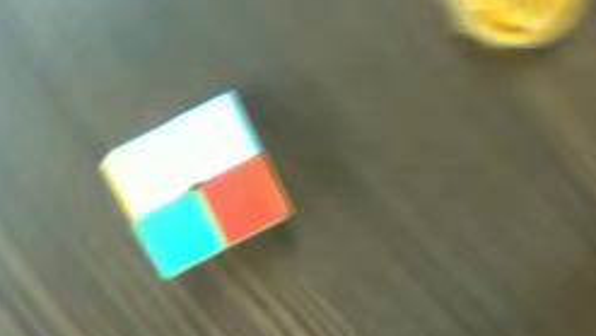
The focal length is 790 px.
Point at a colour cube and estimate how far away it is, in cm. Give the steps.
Position in the image: (194, 182)
Opposite edges: (130, 219), (261, 152)
Size in pixels = √((261 − 130)² + (219 − 152)²) = 147 px
Physical size ≈ 5.2 cm
Depth = focal length × physical size ÷ size in pixels = 790 × 5.2 ÷ 147 = 27.9 cm
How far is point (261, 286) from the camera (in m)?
0.332
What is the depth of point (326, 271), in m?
0.334
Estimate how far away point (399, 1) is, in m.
0.327
